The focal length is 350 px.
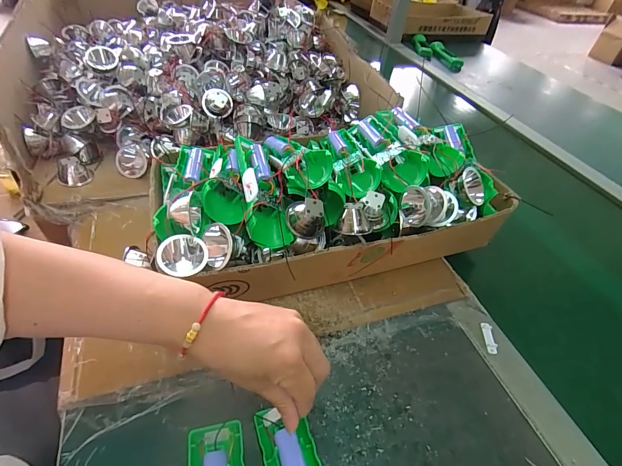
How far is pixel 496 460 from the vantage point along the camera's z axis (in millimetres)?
298

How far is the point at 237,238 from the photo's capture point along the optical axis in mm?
344

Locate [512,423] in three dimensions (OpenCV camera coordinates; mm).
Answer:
(181, 172, 318)

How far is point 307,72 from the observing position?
578mm

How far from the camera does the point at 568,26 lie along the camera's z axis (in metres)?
2.067

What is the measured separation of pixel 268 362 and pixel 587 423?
38.1cm

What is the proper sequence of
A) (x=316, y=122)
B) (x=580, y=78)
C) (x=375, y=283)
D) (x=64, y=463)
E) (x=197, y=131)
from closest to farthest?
1. (x=64, y=463)
2. (x=375, y=283)
3. (x=197, y=131)
4. (x=316, y=122)
5. (x=580, y=78)

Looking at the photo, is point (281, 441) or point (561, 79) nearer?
point (281, 441)

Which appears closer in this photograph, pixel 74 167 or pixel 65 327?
pixel 65 327

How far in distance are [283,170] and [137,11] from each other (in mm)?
550

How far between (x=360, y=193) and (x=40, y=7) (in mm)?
587

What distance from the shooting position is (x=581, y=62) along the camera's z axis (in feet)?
6.442

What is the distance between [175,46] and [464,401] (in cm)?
58.3

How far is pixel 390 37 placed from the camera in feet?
3.236

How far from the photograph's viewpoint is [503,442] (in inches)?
12.09

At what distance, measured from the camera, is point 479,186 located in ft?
1.275

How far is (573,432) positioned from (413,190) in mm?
258

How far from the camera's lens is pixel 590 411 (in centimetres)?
39.7

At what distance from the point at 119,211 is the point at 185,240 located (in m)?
0.186

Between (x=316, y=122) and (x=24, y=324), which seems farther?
(x=316, y=122)

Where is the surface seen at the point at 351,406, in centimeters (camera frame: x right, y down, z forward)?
(3.8, 16.0, 32.7)

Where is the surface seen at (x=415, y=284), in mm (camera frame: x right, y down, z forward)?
(124, 61, 420)

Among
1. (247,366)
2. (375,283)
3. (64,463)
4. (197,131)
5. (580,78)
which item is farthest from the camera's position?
(580,78)
